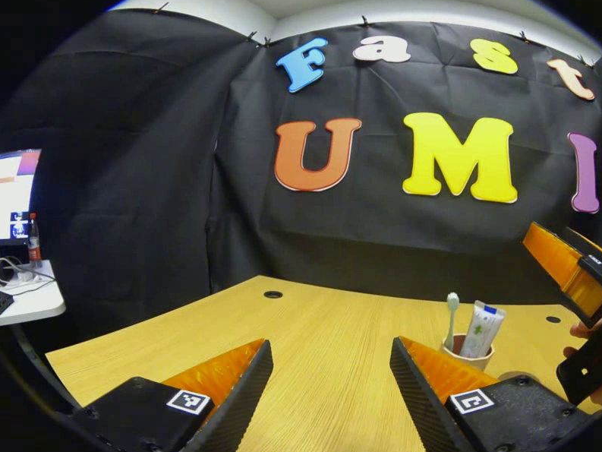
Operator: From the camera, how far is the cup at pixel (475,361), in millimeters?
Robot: 195
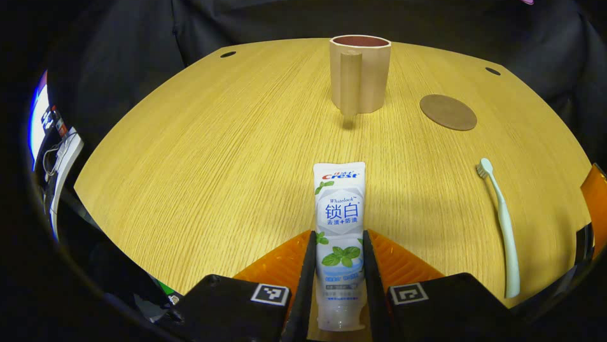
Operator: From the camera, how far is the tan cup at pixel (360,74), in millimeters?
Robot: 204
